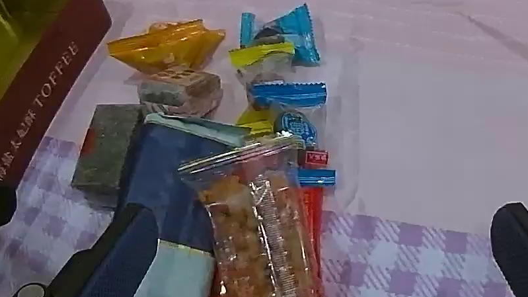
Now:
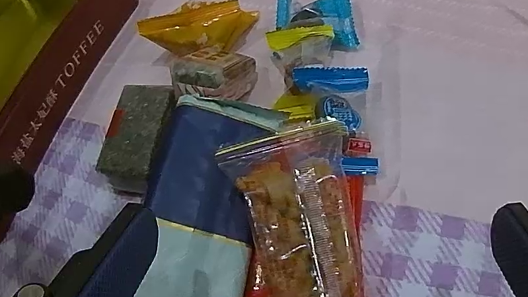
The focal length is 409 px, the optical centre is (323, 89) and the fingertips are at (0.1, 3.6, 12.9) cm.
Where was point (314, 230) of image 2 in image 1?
[270, 240]
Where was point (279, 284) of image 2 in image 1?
[238, 291]
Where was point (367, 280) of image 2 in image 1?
[327, 286]
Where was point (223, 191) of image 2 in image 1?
[187, 204]
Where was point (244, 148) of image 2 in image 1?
[204, 163]
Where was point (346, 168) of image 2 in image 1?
[302, 180]
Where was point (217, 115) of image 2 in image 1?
[180, 132]
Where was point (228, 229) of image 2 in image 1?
[192, 240]
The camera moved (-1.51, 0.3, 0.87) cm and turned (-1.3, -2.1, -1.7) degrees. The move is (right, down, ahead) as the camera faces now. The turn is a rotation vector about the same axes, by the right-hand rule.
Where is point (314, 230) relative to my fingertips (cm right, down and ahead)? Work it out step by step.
Match in image 1: (270, 240)
Lens distortion: too large to triangulate
Depth: about 16.1 cm
Right of the camera: about -0.4 cm
Down from the camera: about 5.8 cm
Offset = (right, down, depth) - fingertips = (-0.4, 5.8, 16.1) - (0.1, 3.6, 12.9) = (-0.5, 2.2, 3.2) cm
Would the fingertips close on that exact spot? no
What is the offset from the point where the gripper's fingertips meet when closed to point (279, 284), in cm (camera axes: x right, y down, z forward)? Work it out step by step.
Match in image 1: (238, 291)
Lens distortion: too large to triangulate
Depth: about 15.4 cm
Right of the camera: about -1.8 cm
Down from the camera: about 8.0 cm
Offset = (right, down, depth) - fingertips = (-1.8, 8.0, 15.4) - (0.1, 3.6, 12.9) = (-1.9, 4.4, 2.5) cm
Would the fingertips close on that exact spot? no
